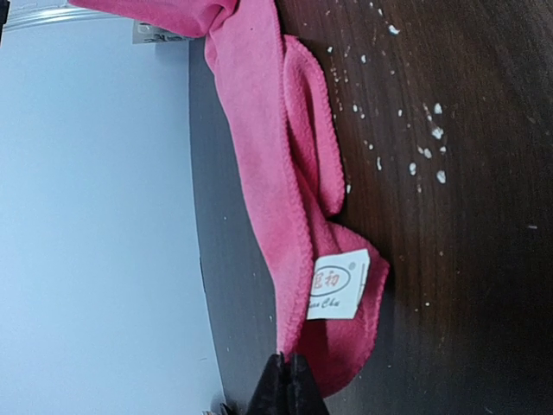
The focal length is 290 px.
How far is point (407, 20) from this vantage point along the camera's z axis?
87 mm

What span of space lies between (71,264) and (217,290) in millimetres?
353

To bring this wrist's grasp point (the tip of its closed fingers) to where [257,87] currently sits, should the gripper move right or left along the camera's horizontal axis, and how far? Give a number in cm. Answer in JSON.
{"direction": "left", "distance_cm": 1.9}

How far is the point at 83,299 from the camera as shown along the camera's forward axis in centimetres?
52.0

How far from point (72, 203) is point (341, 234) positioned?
0.628 m

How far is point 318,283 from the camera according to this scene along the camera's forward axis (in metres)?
0.112

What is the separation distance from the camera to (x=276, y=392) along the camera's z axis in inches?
2.68

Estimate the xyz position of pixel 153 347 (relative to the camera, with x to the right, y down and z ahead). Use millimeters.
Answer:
(-300, 302, 576)

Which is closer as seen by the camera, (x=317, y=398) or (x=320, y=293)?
(x=317, y=398)

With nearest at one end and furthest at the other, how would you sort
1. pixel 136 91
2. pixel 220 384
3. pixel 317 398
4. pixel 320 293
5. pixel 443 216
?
1. pixel 317 398
2. pixel 443 216
3. pixel 320 293
4. pixel 136 91
5. pixel 220 384

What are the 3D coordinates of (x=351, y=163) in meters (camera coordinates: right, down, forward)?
(0.032, -0.025, 0.132)

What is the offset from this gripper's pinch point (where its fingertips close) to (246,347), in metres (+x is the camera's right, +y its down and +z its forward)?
(-0.049, 0.115, 0.251)

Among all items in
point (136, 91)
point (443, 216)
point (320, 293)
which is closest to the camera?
point (443, 216)

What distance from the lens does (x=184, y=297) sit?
2.014 feet

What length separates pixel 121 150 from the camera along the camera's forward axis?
56.9 cm

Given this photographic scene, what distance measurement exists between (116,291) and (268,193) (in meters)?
0.571

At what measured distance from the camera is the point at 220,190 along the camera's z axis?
374 mm

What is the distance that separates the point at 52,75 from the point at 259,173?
71.3cm

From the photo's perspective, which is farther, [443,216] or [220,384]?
[220,384]

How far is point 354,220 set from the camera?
0.134 meters

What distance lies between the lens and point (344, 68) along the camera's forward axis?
127mm

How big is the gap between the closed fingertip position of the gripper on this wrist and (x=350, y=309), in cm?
3.0

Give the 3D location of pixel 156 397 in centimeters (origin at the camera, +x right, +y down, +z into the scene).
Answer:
(-30.9, 43.9, 56.7)

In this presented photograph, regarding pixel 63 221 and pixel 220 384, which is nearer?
pixel 63 221

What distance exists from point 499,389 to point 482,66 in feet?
0.337

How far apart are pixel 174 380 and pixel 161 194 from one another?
1.449 feet

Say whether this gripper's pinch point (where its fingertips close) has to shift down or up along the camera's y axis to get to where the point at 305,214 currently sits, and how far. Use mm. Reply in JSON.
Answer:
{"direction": "up", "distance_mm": 54}
